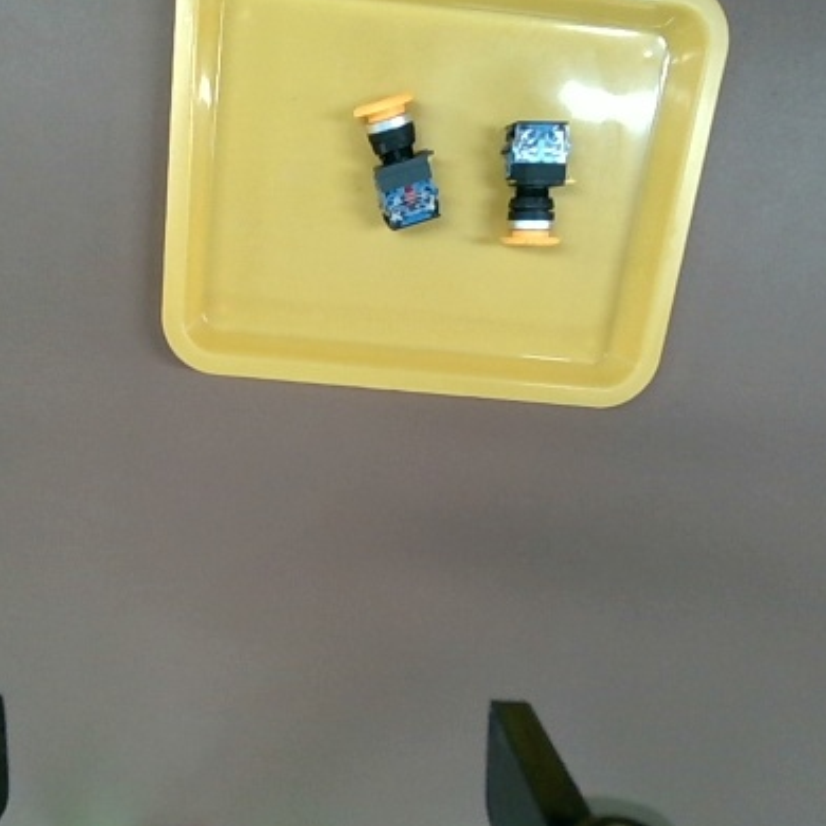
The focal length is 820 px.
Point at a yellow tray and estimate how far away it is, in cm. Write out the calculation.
Location: (291, 284)
Edges: (171, 146), (693, 202)
Span in pixels = √((693 − 171)² + (202 − 146)²) = 525 px
True span ≈ 33.1 cm
Distance from the camera = focal length × true span ÷ span in pixels = 820 × 33.1 ÷ 525 = 51.7 cm
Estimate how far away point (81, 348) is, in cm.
56.6
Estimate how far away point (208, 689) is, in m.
0.647
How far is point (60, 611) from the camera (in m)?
0.625
